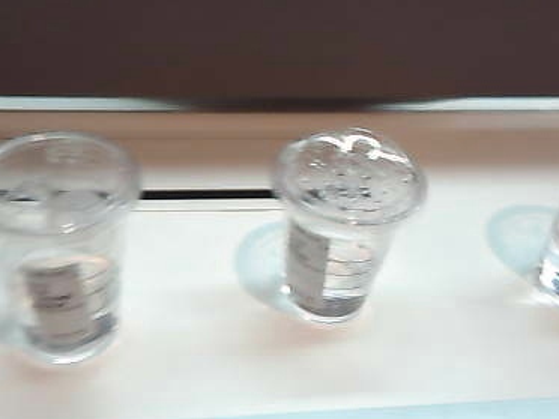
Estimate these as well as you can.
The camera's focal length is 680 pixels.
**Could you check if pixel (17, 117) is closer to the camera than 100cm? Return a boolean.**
true

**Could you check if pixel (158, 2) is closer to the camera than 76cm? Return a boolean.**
true

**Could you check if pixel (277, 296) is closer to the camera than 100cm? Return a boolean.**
true

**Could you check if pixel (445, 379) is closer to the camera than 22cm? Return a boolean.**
false

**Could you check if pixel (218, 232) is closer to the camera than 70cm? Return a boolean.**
true

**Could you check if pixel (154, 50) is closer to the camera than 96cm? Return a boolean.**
true

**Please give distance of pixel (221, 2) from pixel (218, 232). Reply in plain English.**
The distance of pixel (221, 2) from pixel (218, 232) is about 20.6cm.

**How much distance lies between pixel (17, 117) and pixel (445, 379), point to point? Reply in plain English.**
Pixel (445, 379) lies at a distance from pixel (17, 117) of about 45.3cm.

